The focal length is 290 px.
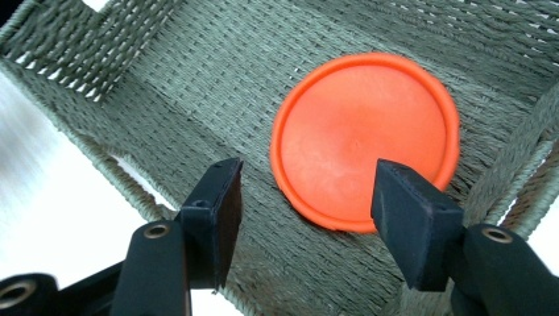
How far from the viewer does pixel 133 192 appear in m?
0.168

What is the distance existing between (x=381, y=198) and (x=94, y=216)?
334 mm

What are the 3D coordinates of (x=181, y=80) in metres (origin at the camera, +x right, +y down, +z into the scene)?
(-0.112, -0.088, 0.328)

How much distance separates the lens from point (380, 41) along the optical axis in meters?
0.272

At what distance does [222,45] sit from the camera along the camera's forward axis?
326 millimetres

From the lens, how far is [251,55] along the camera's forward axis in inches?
12.21

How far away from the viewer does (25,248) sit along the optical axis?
0.339m

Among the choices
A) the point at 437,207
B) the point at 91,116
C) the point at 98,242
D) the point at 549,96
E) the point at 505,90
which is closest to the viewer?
the point at 437,207

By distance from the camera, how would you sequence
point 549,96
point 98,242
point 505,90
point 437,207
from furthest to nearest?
1. point 98,242
2. point 505,90
3. point 549,96
4. point 437,207

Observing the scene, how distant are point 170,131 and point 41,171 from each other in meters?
0.195

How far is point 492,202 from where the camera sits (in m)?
0.166

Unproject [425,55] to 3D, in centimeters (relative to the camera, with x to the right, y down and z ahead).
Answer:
(13.1, -9.1, 25.5)

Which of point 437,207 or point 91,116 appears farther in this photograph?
point 91,116

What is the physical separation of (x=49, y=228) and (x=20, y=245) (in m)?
0.046

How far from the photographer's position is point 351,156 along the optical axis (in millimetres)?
238

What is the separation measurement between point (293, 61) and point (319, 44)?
0.102ft

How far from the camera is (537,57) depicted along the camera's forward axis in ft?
0.717

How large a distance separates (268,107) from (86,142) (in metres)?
0.159

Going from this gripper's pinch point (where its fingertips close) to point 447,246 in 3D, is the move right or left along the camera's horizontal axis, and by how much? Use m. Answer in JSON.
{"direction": "right", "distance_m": 0.033}

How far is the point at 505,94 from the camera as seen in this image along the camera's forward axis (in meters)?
0.230

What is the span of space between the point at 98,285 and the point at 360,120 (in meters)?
0.220

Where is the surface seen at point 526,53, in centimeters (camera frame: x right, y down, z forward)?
(19.2, -8.1, 22.0)

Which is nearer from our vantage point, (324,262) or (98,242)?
(324,262)

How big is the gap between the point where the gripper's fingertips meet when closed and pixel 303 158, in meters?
0.134

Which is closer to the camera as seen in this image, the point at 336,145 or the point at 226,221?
the point at 226,221

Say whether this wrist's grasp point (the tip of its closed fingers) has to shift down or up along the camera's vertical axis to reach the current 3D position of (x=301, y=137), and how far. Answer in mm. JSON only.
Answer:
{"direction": "up", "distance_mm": 24}

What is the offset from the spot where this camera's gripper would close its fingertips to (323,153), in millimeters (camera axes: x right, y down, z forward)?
(29, -10, 131)
